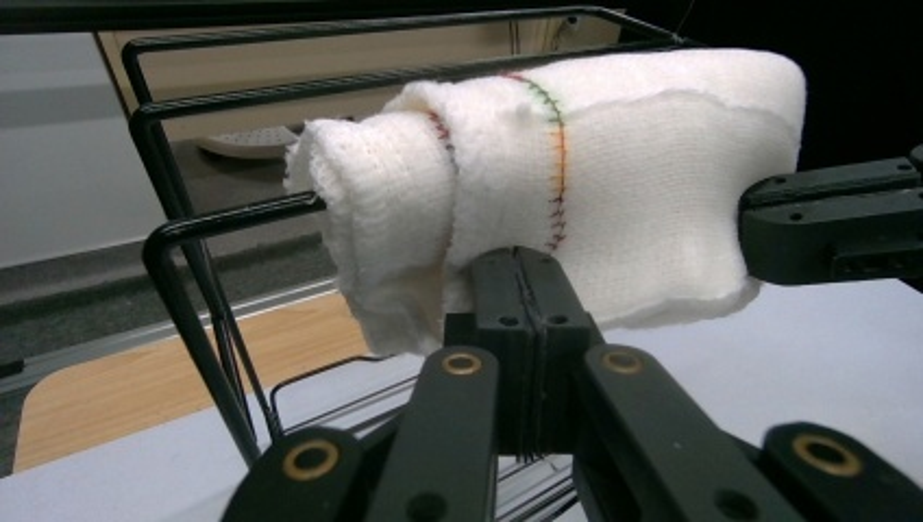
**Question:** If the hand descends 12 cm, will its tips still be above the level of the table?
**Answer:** yes

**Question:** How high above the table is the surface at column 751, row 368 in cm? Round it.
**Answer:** 0

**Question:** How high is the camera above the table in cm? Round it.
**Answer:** 31

